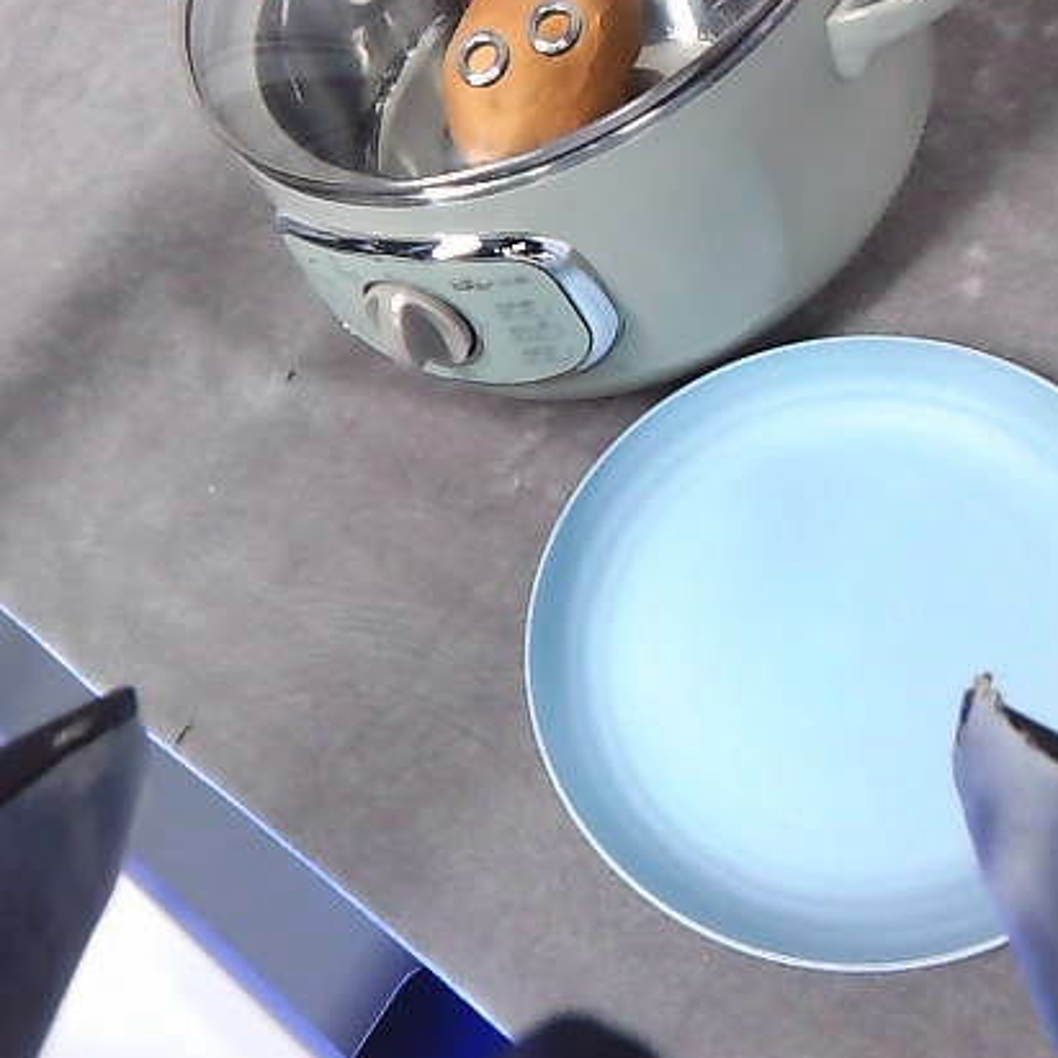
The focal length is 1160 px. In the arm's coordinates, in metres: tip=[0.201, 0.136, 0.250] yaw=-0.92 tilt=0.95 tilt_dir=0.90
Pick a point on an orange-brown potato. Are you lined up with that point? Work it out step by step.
Orange-brown potato: pixel (544, 99)
Going straight down, the gripper lands at: (813, 1000)
Error right in the image ≈ -0.050 m
Error up in the image ≈ 0.272 m
Image right, in the arm's axes = (cos(yaw), sin(yaw)) = (cos(-0.92), sin(-0.92)) = (0.606, -0.796)
Image up, in the arm's axes = (-sin(yaw), cos(yaw)) = (0.796, 0.606)
Move = error right · image right + error up · image up = -0.050 · (0.606, -0.796) + 0.272 · (0.796, 0.606) = (0.186, 0.205) m
Target = tip + move = (0.201, 0.136) + (0.186, 0.205) = (0.387, 0.341) m
Length of the move = √(0.186² + 0.205²) = 0.277 m
Lined up (within 0.02 m)? 0.277 ≥ 0.02, so no
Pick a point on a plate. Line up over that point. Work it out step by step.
Plate: pixel (840, 526)
Going straight down, the gripper lands at: (813, 1000)
Error right in the image ≈ 0.026 m
Error up in the image ≈ 0.143 m
Image right, in the arm's axes = (cos(yaw), sin(yaw)) = (cos(-0.92), sin(-0.92)) = (0.606, -0.796)
Image up, in the arm's axes = (-sin(yaw), cos(yaw)) = (0.796, 0.606)
Move = error right · image right + error up · image up = 0.026 · (0.606, -0.796) + 0.143 · (0.796, 0.606) = (0.130, 0.066) m
Target = tip + move = (0.201, 0.136) + (0.130, 0.066) = (0.331, 0.202) m
Length of the move = √(0.130² + 0.066²) = 0.146 m
Already lined up (within 0.02 m)? 0.146 ≥ 0.02, so no
